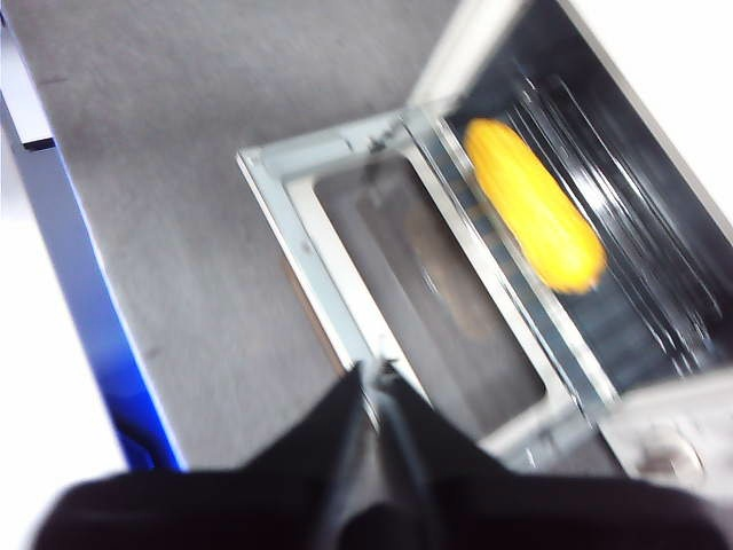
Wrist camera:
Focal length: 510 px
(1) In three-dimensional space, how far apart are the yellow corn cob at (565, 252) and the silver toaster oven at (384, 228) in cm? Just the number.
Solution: 15.2
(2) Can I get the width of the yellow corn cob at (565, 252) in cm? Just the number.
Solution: 4.1
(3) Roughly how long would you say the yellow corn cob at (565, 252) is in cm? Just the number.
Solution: 14.1
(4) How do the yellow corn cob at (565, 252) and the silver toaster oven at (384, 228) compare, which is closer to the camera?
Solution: yellow corn cob
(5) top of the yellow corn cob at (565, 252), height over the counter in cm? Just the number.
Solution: 12.0
